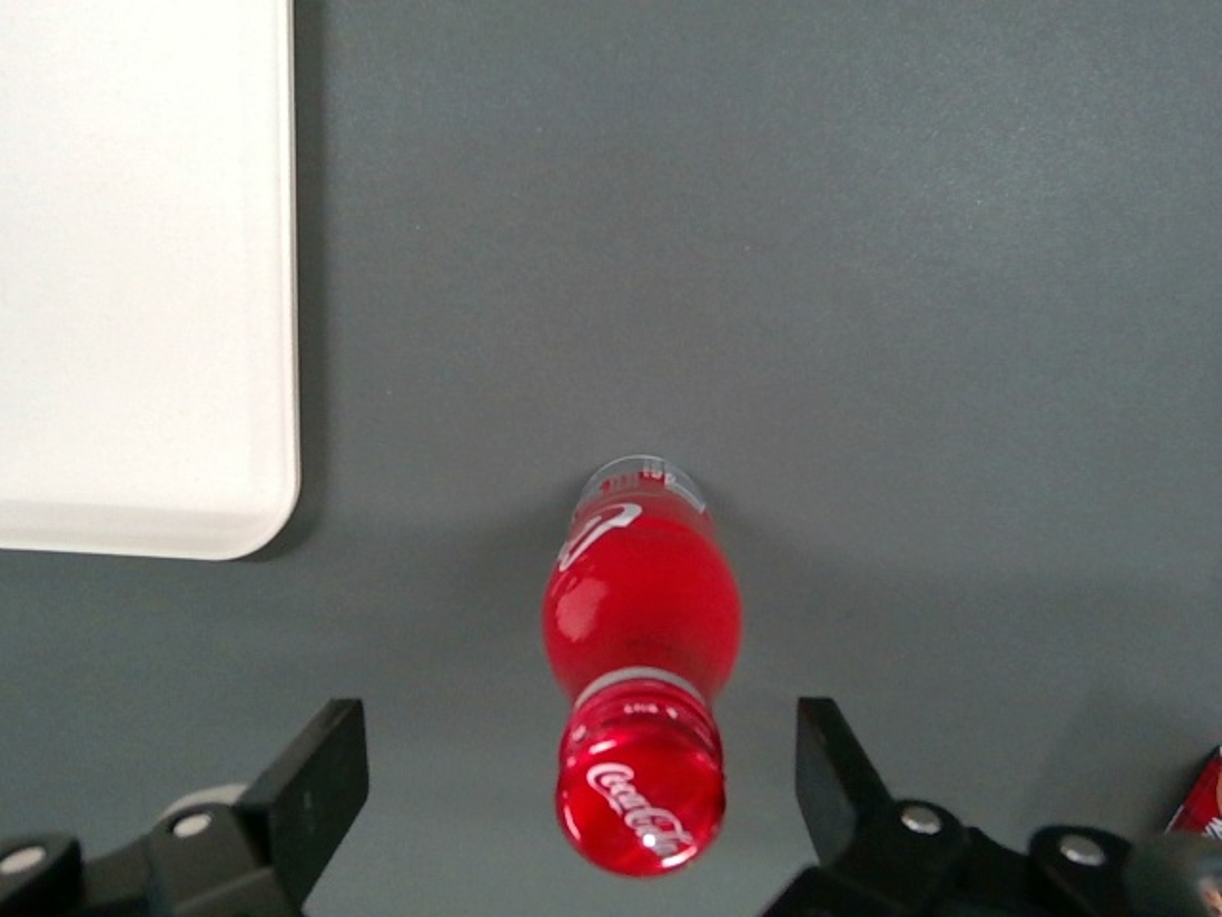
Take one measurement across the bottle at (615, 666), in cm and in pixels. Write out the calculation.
Real size ≈ 4.3 cm
Opposite edges: (552, 666), (732, 666)
Size in the image = 732 − 552 = 180 px
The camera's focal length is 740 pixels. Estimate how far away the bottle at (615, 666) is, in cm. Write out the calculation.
Depth = focal length × real size / size in the image = 740 × 4.3 / 180 = 17.7 cm
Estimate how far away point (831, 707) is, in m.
0.127
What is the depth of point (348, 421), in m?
0.290
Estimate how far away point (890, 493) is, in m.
0.295
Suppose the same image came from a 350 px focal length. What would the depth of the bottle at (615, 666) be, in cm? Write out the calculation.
Depth = focal length × real size / size in the image = 350 × 4.3 / 180 = 8.4 cm
